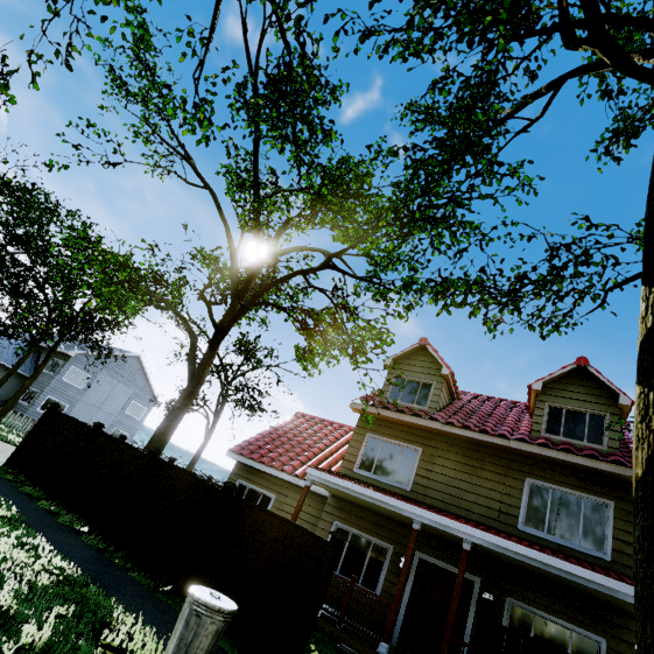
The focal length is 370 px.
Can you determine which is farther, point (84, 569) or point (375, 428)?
point (375, 428)

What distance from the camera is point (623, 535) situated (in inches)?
346

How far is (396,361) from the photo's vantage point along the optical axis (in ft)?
46.7

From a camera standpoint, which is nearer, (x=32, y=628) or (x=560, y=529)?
(x=32, y=628)

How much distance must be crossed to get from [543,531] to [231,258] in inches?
607

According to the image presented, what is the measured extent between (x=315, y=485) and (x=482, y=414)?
6315 mm

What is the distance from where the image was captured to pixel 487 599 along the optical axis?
5316 mm

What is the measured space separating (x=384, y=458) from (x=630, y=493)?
6.53 meters

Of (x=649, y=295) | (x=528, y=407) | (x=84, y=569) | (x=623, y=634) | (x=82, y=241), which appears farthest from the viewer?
(x=528, y=407)

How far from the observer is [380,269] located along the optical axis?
2416 centimetres

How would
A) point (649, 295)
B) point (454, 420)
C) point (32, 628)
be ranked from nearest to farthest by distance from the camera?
1. point (649, 295)
2. point (32, 628)
3. point (454, 420)

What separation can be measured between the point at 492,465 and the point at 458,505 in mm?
1534

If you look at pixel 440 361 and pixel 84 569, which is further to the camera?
pixel 440 361

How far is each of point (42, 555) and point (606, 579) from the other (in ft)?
33.9

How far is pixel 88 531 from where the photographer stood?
355 inches

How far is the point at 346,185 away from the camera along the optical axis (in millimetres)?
15581

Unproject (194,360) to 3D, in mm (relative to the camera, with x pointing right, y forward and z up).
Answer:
(-5550, 15728, -1417)

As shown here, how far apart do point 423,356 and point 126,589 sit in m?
10.9

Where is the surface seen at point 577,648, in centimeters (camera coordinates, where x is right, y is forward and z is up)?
(559, 800, -715)

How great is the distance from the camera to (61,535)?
7.87 m

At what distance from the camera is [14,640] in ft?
13.0

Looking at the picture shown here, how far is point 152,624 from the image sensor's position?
5.63 meters

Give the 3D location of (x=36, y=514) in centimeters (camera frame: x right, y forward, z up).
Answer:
(-668, 859, -433)
